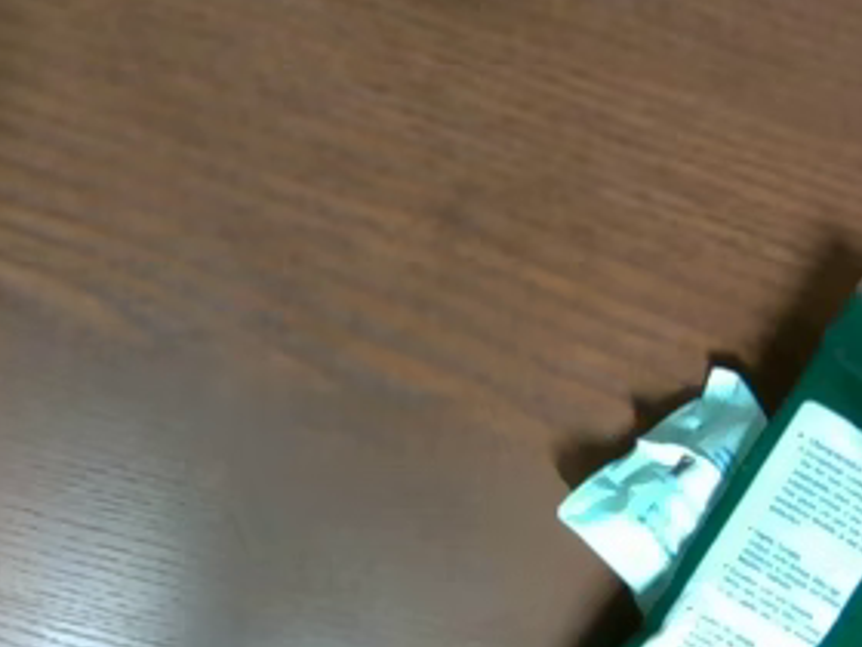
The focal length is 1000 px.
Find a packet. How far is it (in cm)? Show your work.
Pixel: (635, 509)
Edges: (604, 557), (762, 415)
Size in pixels = sqrt((762 - 604)**2 + (557 - 415)**2) = 212 px
Real size ~ 7.6 cm
Distance from the camera = focal length * real size / size in pixels = 1000 * 7.6 / 212 = 35.8 cm
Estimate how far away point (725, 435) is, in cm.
35.6
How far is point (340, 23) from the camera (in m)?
0.36
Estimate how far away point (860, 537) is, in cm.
33.8
